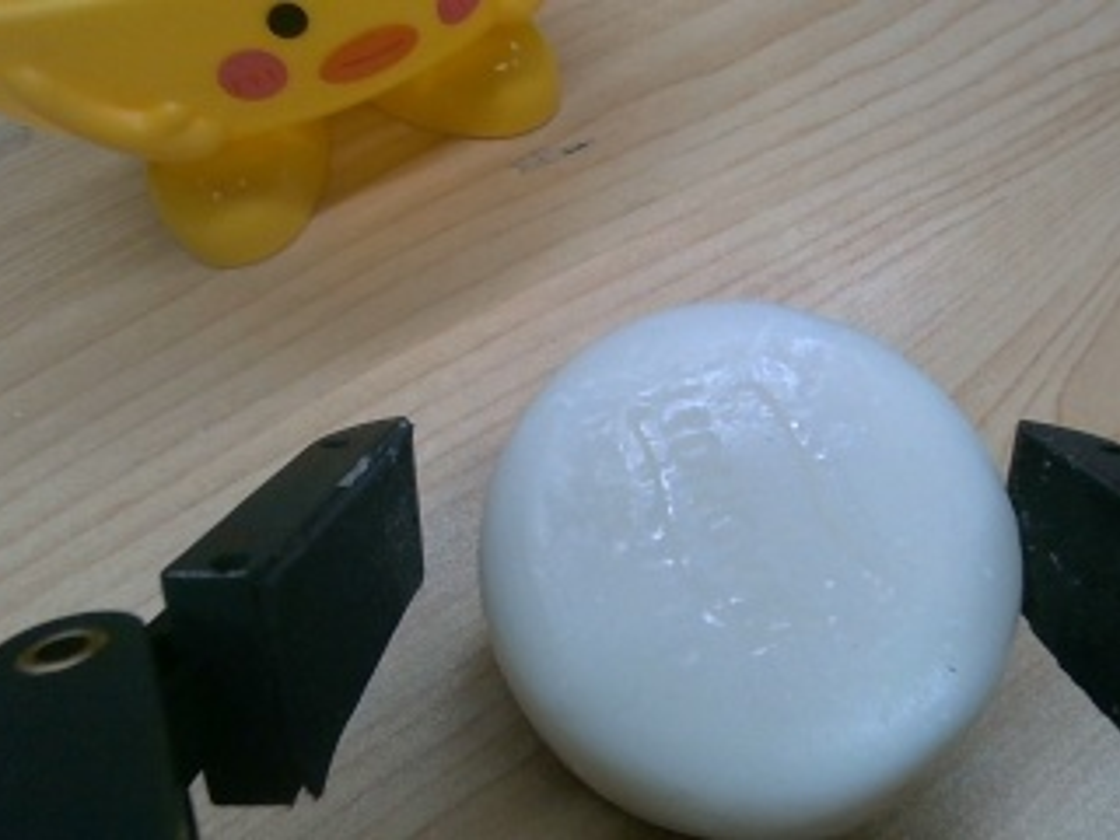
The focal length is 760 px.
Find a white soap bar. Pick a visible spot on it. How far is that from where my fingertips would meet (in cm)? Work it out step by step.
Where the fingertips would meet: at (702, 470), depth ≈ 11.4 cm
White soap bar: at (754, 533), depth ≈ 8.7 cm
Ahead = object depth − fingertip depth = 8.7 − 11.4 = -2.7 cm
Right of the fingertips ≈ 0.4 cm
Down from the fingertips ≈ 0.5 cm
Straight-line distance = √(ahead² + right² + down²) = √((-2.7)² + 0.4² + 0.5²) = 2.8 cm
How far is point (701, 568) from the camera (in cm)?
8.6
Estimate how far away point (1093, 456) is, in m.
0.08
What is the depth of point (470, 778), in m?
0.11
